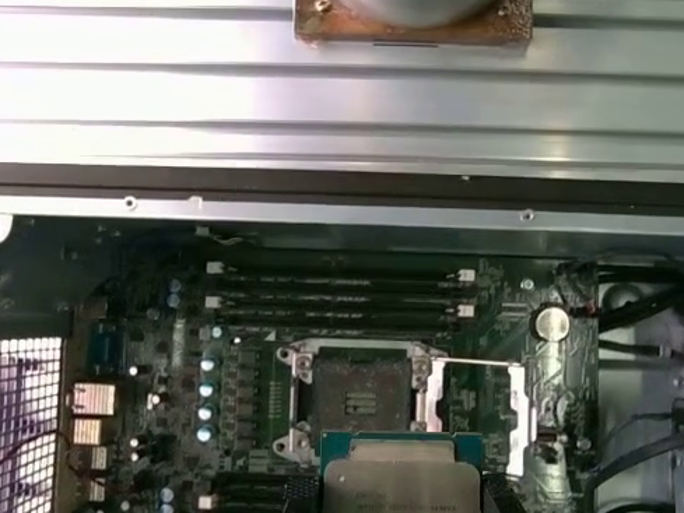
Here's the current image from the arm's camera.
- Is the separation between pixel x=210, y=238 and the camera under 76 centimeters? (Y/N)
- Y
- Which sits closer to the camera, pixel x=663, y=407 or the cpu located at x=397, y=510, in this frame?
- Pretty sure it's the cpu located at x=397, y=510.
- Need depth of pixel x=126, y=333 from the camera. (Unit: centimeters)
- It's 34.3 centimeters away.
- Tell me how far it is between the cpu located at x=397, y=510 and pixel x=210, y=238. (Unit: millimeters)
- Looks like 209 millimeters.
